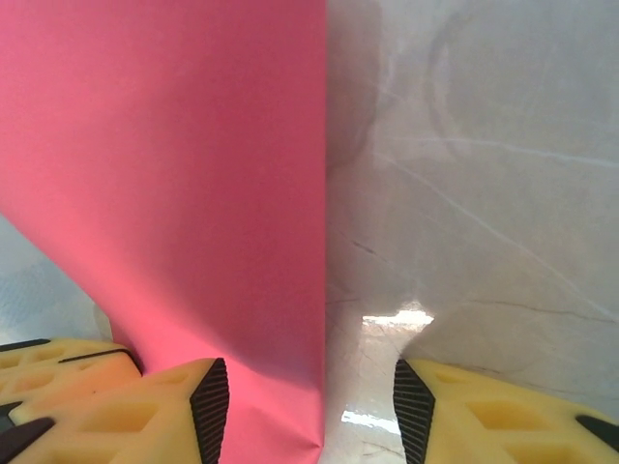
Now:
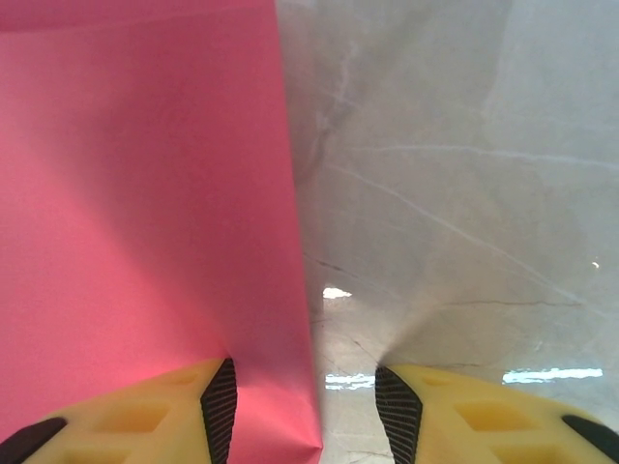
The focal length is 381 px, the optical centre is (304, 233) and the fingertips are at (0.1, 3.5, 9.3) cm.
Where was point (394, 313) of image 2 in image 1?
[419, 303]
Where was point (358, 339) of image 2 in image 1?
[383, 325]
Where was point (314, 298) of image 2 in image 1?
[346, 277]
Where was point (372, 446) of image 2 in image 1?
[386, 440]
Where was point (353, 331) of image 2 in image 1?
[379, 315]
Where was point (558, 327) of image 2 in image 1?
[588, 343]
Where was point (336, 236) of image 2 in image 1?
[371, 219]
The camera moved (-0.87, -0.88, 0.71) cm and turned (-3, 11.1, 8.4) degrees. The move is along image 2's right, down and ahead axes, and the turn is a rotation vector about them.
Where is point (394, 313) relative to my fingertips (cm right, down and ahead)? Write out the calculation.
Same point in image 1: (419, 303)
Lens distortion: small
Corrected for the turn = (419, 303) rotated by (3, -11.1, -8.4) degrees = (349, 269)
Disparity in x = 349 − 394 = -45 px
Pixels from centre = 349 − 304 = 45 px
Depth = (focal length × move right − pixels from centre × move ahead) / disparity = (381 × (-0.87) − 45 × 0.71) / (-45) = (-331.47 − 31.95) / (-45) = -363.42 / (-45) = 8.1 cm
Right of the camera = (x − centre x) × depth / focal length = (394 − 304) × 8.1 / 381 = 1.9 cm
Down from the camera = (y − centre y) × depth / focal length = (313 − 233) × 8.1 / 381 = 1.7 cm
Offset = (right, down, depth) − fingertips = (1.9, 1.7, 8.1) − (0.1, 3.5, 9.3) = (1.8, -1.8, -1.2) cm
Is that point where the fingertips would close? no
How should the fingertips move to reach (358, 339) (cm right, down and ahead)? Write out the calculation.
Same point in image 1: (383, 325)
Lens distortion: small
Corrected for the turn = (383, 325) rotated by (3, -11.1, -8.4) degrees = (319, 295)
Disparity in y = 295 − 339 = -44 px
Pixels from centre = 295 − 233 = 62 px
Depth = (focal length × move down − pixels from centre × move ahead) / disparity = (381 × (-0.88) − 62 × 0.71) / (-44) = (-335.28 − 44.02) / (-44) = -379.3 / (-44) = 8.6 cm
Right of the camera = (x − centre x) × depth / focal length = (358 − 304) × 8.6 / 381 = 1.2 cm
Down from the camera = (y − centre y) × depth / focal length = (339 − 233) × 8.6 / 381 = 2.4 cm
Offset = (right, down, depth) − fingertips = (1.2, 2.4, 8.6) − (0.1, 3.5, 9.3) = (1.1, -1.1, -0.7) cm
Is that point where the fingertips would close? maybe
